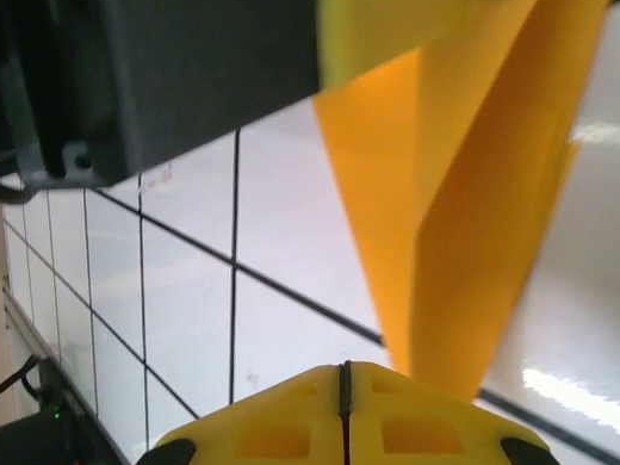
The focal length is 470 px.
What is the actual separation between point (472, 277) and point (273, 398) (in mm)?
66

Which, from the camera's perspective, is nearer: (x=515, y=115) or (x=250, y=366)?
(x=515, y=115)

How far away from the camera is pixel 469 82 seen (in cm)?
11.0

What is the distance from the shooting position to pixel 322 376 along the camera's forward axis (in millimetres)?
84

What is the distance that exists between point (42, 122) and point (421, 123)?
88 mm

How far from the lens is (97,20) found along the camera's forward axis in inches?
2.92

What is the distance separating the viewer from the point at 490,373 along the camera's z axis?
125mm

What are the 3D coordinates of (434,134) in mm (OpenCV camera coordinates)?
(33, -26, 121)

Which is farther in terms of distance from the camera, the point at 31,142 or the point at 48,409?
the point at 48,409

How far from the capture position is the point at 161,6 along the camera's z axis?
0.068 metres

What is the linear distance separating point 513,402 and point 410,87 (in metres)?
0.089

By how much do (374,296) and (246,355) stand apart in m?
0.090

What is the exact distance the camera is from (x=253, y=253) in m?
0.200

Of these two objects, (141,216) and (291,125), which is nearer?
(291,125)

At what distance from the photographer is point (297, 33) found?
0.070m

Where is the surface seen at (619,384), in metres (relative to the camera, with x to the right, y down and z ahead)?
(0.068, 0.034, 0.101)

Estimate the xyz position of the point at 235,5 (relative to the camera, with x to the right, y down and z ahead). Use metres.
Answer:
(-0.011, -0.033, 0.068)

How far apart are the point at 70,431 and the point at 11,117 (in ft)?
1.401

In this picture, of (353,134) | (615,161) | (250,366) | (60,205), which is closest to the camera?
(615,161)

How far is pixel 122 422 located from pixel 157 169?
21.5 cm

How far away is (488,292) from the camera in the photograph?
118 mm

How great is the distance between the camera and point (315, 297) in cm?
17.4

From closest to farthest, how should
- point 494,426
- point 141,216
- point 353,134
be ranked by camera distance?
point 494,426 → point 353,134 → point 141,216
